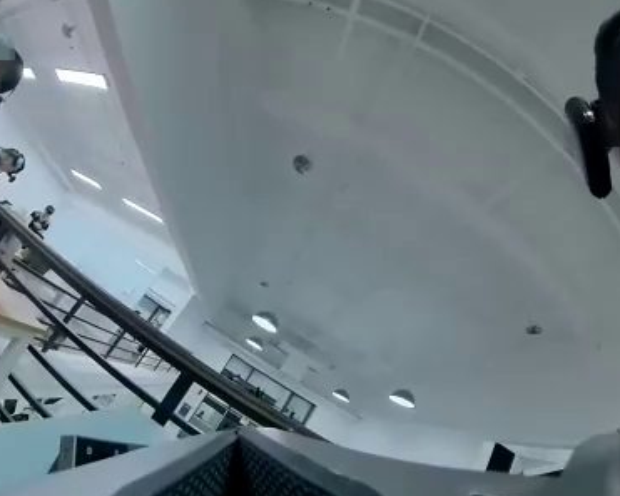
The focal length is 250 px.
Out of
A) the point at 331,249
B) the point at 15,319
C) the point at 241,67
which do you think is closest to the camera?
the point at 15,319

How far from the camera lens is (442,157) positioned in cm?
252.1

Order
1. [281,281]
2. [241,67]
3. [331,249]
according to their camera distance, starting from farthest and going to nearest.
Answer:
[281,281], [331,249], [241,67]

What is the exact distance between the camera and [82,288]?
808 millimetres

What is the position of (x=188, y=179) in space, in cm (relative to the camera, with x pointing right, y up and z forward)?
(-136.5, 84.8, 270.2)

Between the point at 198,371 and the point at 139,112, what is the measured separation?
1.985 metres

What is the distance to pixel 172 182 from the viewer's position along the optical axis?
2.521 metres

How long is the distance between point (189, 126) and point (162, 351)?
2249 millimetres

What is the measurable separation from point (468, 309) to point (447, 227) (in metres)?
1.458

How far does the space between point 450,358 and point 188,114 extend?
5417 millimetres

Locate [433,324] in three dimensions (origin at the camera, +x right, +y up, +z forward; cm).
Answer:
(207.7, -117.7, 400.8)

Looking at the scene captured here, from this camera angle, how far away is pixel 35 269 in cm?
130.3

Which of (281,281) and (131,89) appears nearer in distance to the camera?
(131,89)

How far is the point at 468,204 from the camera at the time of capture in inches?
106.55

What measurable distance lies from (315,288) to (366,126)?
2.751m

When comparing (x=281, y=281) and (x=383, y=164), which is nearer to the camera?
(x=383, y=164)

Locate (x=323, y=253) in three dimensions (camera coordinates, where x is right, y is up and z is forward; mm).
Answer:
(203, -72, 3869)

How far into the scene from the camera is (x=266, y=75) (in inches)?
98.53

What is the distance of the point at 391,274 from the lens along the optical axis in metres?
3.727

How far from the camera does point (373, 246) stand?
3.520 meters

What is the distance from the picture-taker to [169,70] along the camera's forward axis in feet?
5.397

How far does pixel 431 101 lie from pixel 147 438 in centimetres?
298.4
